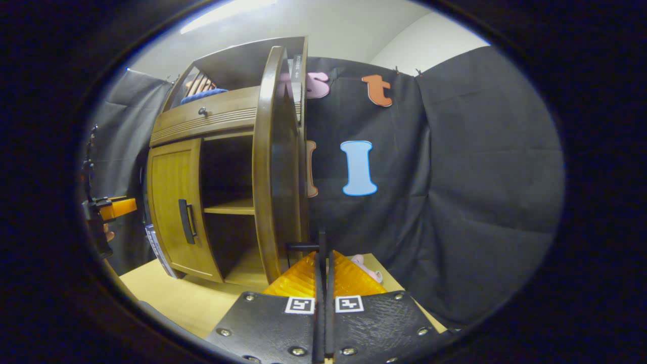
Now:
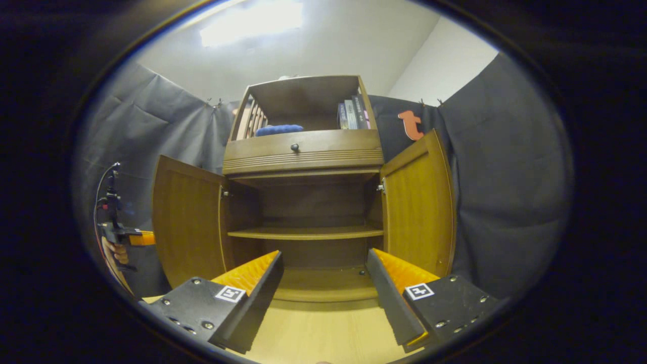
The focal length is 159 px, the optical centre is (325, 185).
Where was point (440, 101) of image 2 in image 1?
[418, 71]
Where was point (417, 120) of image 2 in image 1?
[386, 85]
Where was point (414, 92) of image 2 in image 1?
[394, 63]
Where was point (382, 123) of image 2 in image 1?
[340, 85]
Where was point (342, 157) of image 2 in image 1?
[246, 115]
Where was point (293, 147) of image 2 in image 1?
[201, 111]
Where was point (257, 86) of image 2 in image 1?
[203, 58]
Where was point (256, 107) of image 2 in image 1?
[201, 76]
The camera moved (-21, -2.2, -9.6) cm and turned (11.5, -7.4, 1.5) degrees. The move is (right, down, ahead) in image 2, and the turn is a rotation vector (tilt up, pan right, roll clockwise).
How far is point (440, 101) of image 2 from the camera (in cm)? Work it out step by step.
In image 1: (418, 71)
Lens distortion: too large to triangulate
Depth ≈ 101.2 cm
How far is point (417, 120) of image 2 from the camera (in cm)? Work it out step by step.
In image 1: (386, 85)
Lens distortion: too large to triangulate
Depth ≈ 97.9 cm
